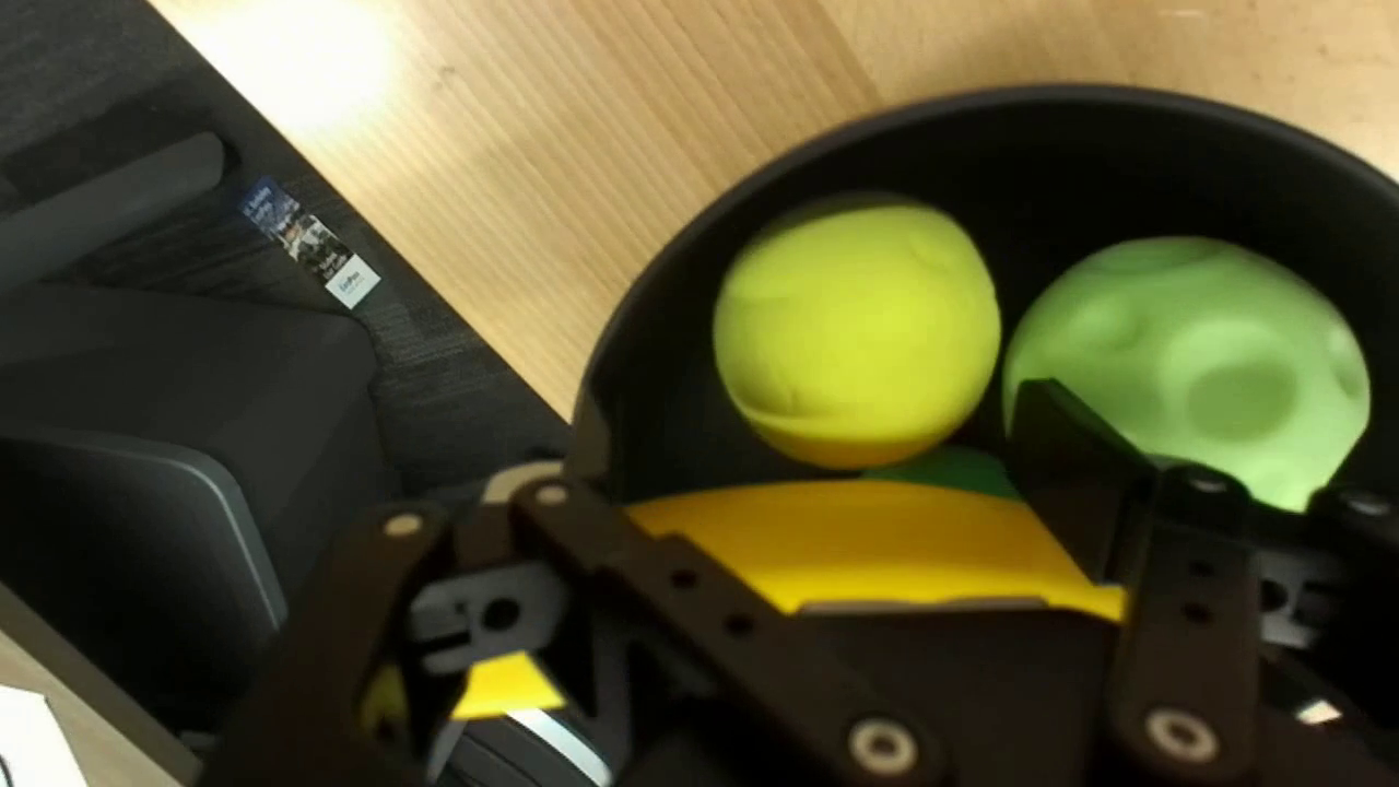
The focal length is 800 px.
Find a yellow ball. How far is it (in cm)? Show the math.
Pixel: (858, 329)
Opposite edges: (820, 214), (897, 463)
Apparent size = √((897 − 820)² + (463 − 214)²) = 261 px
Physical size ≈ 5.4 cm
Depth = focal length × physical size / apparent size = 800 × 5.4 / 261 = 16.6 cm
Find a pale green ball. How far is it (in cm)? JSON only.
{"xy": [1202, 295], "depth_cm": 15.0}
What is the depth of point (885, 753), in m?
0.067
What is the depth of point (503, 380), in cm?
111.3
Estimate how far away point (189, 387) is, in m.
0.945
